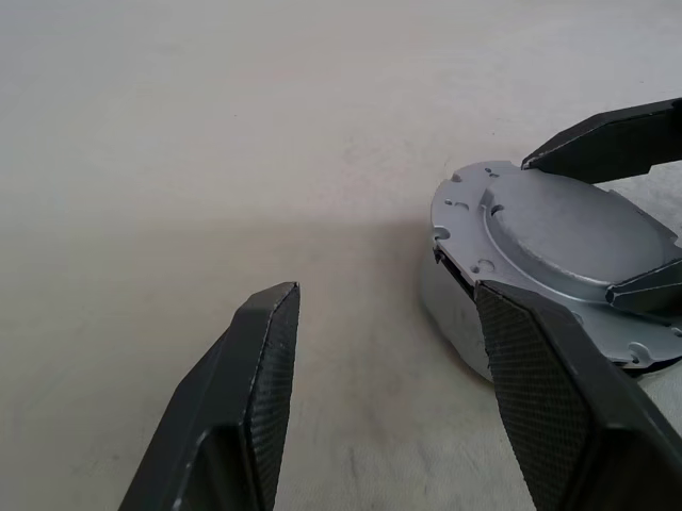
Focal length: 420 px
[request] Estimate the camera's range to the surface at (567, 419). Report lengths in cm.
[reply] 6.1
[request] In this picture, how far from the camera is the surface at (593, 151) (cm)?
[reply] 15.6
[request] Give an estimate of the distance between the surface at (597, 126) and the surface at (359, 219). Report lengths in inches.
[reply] 3.8
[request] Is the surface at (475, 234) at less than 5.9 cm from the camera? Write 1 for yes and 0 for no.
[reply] 0
